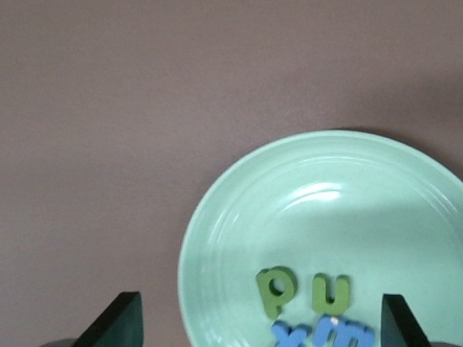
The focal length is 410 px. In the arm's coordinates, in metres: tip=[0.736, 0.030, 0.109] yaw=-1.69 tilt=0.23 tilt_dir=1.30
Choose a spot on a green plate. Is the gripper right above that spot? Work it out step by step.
Green plate: at (409, 211)
Where the gripper would land: (307, 250)
Gap right in the image ~ 0.063 m
Gap up in the image ~ 0.028 m
Image right, in the arm's axes = (cos(yaw), sin(yaw)) = (cos(-1.69), sin(-1.69)) = (-0.119, -0.993)
Image up, in the arm's axes = (-sin(yaw), cos(yaw)) = (0.993, -0.119)
Move = gap right * image right + gap up * image up = 0.063 * (-0.119, -0.993) + 0.028 * (0.993, -0.119) = (0.020, -0.066) m
New position = tip + move = (0.736, 0.030) + (0.020, -0.066) = (0.756, -0.036) m
Length of the move = sqrt(0.020**2 + (-0.066)**2) = 0.069 m
Lined up (within 0.02 m)? 0.069 >= 0.02, so no
